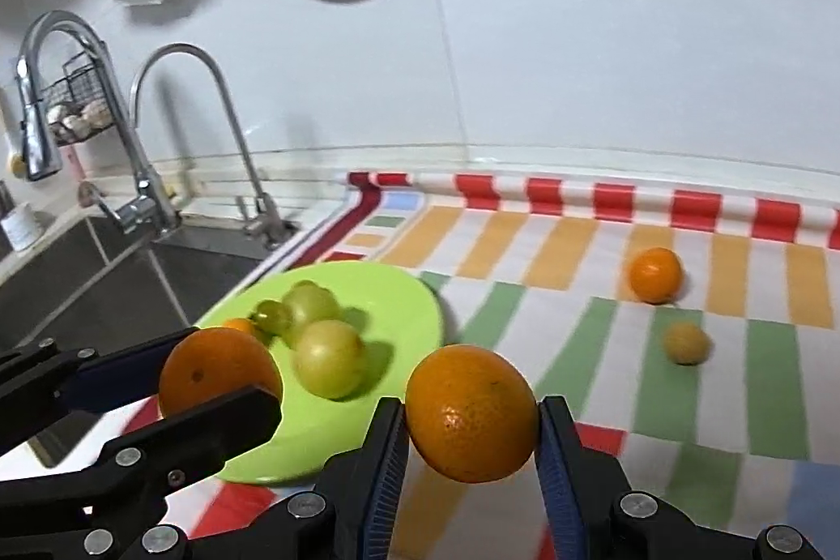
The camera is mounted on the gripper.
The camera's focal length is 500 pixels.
**To push the faucet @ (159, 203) aside, should the gripper travel along the left or right part of the frame?**
left

**If this picture were rotated 90 degrees clockwise, which of the smaller orange @ (654, 272) or the large orange @ (470, 408) would be further left?**
the large orange

**Should someone behind the camera, looking the same way, grab the smaller orange @ (654, 272) with their left or right hand to avoid reaching across their body?**
right

**If I drag the dull yellow-green fruit @ (686, 342) straight toward the large orange @ (470, 408), which way does it move in the image, right or left?**
left

**Tap the smaller orange @ (654, 272) on its right side, camera view. Does the smaller orange @ (654, 272) end up farther or closer, relative to the large orange @ (470, 408)?**
closer

**If you stood in front of the camera facing into its lens, which hand would be on the side of the faucet: right or left?**
right

